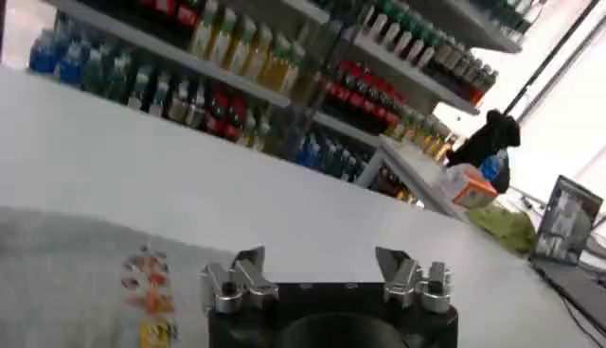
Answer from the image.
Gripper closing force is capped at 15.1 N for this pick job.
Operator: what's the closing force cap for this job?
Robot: It's capped at 15.1 N.
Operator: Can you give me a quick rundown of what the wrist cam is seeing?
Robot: The camera looks across a white tabletop with a clear plastic bag with red and yellow print at the lower left. Behind it are shelves packed with bottled drinks. On the right there's a laptop, a green cloth-like item and an orange and white box.
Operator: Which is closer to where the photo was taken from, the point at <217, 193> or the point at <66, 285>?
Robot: The point at <66, 285>.
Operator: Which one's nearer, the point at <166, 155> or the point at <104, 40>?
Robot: The point at <166, 155>.
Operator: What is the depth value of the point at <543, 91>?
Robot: ~2.462 metres.
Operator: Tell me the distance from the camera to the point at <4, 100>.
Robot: ~0.345 metres.
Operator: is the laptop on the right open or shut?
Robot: It's open, with the screen up.
